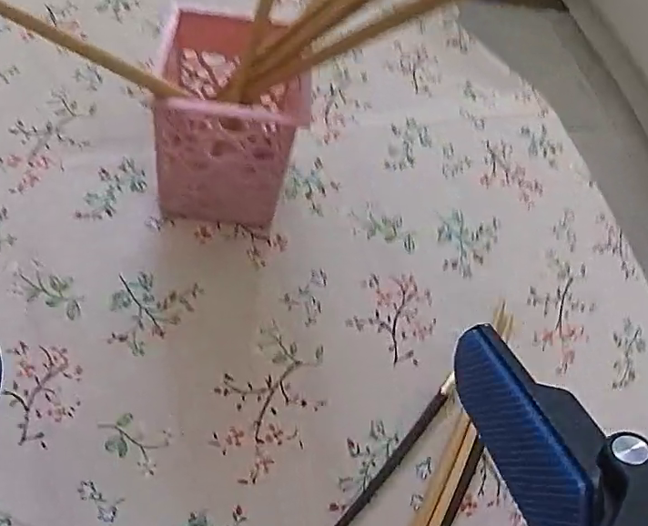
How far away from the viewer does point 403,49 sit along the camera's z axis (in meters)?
0.438

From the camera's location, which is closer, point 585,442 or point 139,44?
point 585,442

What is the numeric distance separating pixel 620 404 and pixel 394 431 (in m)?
0.164

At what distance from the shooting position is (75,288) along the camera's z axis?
28.7cm

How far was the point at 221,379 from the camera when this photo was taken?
28.6cm

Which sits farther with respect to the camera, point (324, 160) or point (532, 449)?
point (324, 160)

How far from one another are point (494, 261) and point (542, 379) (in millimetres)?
83

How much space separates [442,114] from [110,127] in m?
0.242

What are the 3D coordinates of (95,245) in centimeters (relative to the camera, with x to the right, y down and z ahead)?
(-13.0, -0.8, 30.2)

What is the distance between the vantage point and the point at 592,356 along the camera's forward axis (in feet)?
1.124

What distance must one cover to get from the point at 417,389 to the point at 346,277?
78mm

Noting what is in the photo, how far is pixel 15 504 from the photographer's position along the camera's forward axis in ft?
0.750

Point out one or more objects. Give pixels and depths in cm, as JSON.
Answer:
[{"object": "pink perforated holder", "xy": [227, 139], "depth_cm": 25.9}]

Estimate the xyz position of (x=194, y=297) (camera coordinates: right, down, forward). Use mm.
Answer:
(-71, 19, 303)

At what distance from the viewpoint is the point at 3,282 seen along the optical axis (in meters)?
0.277

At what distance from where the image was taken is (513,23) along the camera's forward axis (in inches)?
37.38

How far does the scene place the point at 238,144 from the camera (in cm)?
26.2
